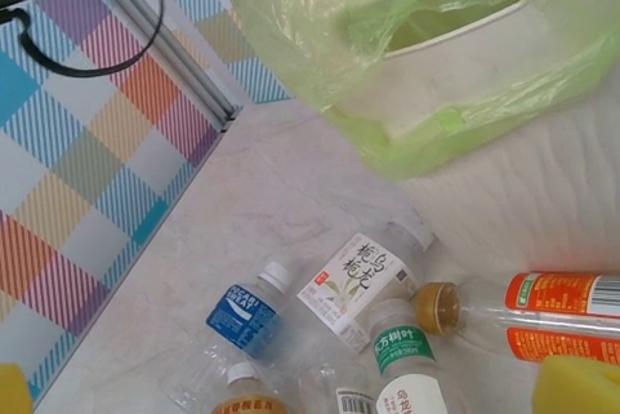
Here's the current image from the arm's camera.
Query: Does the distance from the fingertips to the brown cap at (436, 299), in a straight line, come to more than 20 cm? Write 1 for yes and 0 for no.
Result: 1
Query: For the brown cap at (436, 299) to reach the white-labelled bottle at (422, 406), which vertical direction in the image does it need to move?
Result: down
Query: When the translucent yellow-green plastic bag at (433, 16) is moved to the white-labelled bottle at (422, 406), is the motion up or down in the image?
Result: down
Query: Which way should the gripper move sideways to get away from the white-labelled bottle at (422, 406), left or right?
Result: left
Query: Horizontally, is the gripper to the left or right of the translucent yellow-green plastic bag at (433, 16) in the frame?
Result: left
